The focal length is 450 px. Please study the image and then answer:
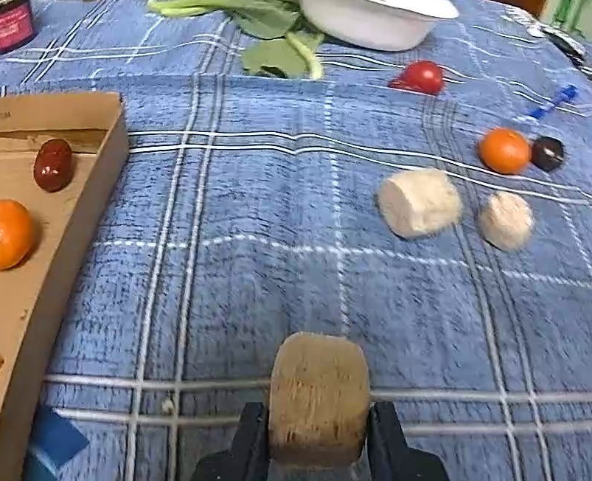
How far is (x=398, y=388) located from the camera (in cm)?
17.0

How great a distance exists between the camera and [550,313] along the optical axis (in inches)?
8.00

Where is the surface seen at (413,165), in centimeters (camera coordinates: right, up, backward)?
(7.0, 4.6, -26.5)

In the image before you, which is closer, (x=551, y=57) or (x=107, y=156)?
(x=107, y=156)

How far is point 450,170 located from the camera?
0.880ft

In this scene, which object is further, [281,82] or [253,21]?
[253,21]

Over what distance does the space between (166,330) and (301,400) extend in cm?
9.0

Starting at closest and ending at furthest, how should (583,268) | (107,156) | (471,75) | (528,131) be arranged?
(107,156)
(583,268)
(528,131)
(471,75)

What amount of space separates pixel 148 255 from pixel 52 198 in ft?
0.236

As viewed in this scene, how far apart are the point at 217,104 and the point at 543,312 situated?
23.2 cm

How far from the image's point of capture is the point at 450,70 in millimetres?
362

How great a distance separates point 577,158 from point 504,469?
10.04 inches

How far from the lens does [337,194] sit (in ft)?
0.777

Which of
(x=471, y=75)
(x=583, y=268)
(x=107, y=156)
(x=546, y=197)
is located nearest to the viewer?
(x=107, y=156)

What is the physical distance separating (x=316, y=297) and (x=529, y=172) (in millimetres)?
190

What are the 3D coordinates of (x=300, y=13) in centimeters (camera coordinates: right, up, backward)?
(0.2, 20.3, -36.9)

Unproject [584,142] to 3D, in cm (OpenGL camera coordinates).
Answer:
(24.1, 9.1, -32.2)

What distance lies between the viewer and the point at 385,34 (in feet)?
1.116

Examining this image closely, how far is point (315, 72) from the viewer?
0.317m

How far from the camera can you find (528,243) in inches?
9.23

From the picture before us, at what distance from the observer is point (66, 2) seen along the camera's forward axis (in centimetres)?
42.2

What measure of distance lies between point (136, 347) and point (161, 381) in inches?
0.73
